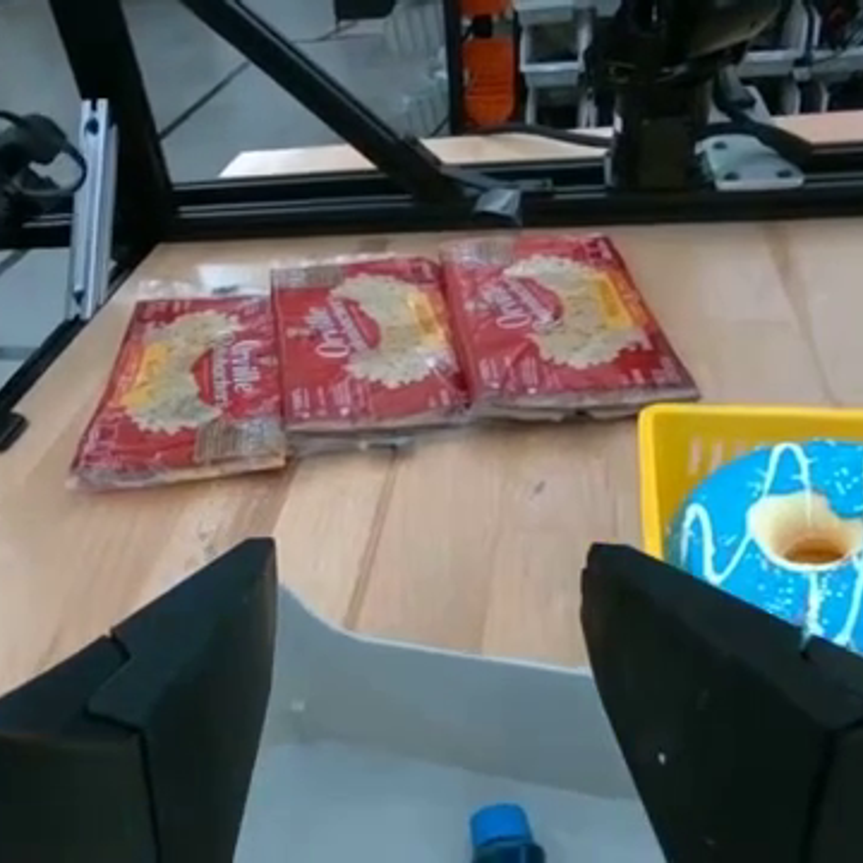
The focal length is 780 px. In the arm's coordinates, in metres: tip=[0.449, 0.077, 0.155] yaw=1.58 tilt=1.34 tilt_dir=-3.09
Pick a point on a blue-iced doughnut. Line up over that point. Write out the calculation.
Blue-iced doughnut: pixel (811, 545)
Going straight down, the gripper lands: below the picture
Offset right in the picture ≈ 0.109 m
Offset up in the picture ≈ 0.084 m
Picture right, in the arm's axes = (cos(yaw), sin(yaw)) = (cos(1.58), sin(1.58)) = (-0.009, 1.000)
Picture up, in the arm's axes = (-sin(yaw), cos(yaw)) = (-1.000, -0.009)
Move = offset right × picture right + offset up × picture up = 0.109 × (-0.009, 1.000) + 0.084 × (-1.000, -0.009) = (-0.085, 0.108) m
Target = tip + move = (0.449, 0.077) + (-0.085, 0.108) = (0.364, 0.185) m
Distance to move = √((-0.085)² + 0.108²) = 0.137 m
Lined up to begin with (within 0.02 m)? 0.137 ≥ 0.02, so no
